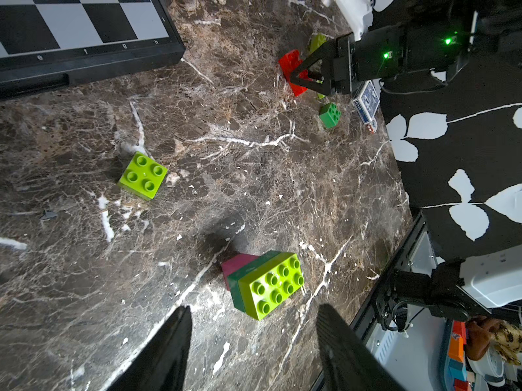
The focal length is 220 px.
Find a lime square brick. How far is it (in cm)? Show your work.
Position in the image: (142, 178)
Endpoints: (134, 193), (152, 159)
Size in the image = sqrt((152 - 134)**2 + (193 - 159)**2) = 38 px
Actual size ~ 3.4 cm
Distance = focal length * actual size / size in the image = 220 * 3.4 / 38 = 19.7 cm
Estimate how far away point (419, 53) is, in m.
0.257
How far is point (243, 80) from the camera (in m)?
0.318
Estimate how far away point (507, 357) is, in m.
0.697
